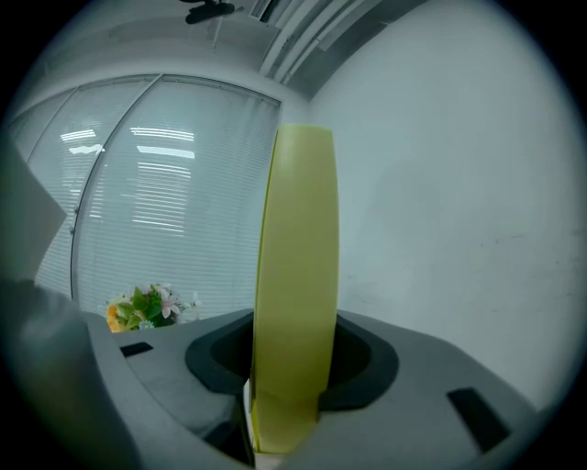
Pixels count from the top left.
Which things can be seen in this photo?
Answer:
A tall yellow object between gripper jaws, some flowers, a large window area with blinds, a pale wall and ceiling pipes.
What distance separates the spot at pixel <299, 276> from the camera? Round it.
Answer:
Around 3 in.
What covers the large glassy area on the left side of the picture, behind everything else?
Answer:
Horizontal blinds
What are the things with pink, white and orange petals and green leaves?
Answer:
A bunch of flowers
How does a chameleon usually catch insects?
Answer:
It shoots out its long, sticky tongue to grab them.
